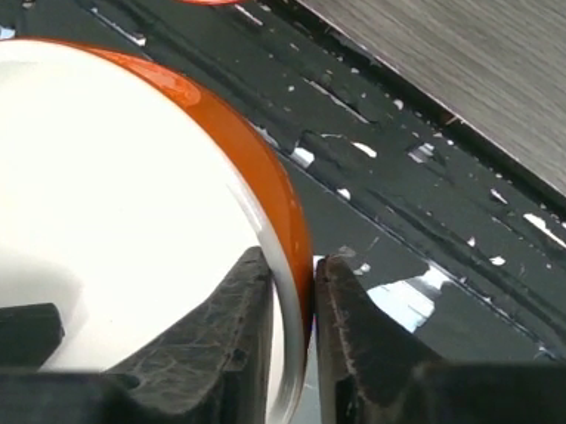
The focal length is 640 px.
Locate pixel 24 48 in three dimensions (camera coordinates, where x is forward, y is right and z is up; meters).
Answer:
(0.130, -0.052, 0.033)

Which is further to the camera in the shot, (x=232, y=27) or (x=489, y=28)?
(x=232, y=27)

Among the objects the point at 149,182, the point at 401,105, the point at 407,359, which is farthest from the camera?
the point at 401,105

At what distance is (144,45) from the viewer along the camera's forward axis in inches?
13.59

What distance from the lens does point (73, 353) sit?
192 millimetres

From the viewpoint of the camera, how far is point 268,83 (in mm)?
330

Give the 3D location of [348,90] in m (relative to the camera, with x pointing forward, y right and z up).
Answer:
(0.319, 0.033, 0.061)

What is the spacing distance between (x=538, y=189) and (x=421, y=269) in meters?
0.072

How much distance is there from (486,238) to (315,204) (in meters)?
0.091

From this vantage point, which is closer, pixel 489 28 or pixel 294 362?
pixel 294 362

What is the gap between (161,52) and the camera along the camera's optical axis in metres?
0.345

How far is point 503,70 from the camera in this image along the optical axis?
0.290 metres

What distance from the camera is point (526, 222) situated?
314mm

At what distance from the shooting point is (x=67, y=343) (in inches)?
7.60

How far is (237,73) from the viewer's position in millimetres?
333

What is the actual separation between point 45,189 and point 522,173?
0.747 ft

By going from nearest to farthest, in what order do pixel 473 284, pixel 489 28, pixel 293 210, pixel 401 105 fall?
pixel 293 210 → pixel 489 28 → pixel 401 105 → pixel 473 284

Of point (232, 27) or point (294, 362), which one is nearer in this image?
point (294, 362)

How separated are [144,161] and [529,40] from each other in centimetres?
19.3

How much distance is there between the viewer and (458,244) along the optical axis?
329 millimetres

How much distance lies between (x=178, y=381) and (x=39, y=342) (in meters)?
0.128

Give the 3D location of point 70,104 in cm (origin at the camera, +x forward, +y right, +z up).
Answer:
(16.5, -5.4, 2.8)

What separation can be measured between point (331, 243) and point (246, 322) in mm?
251
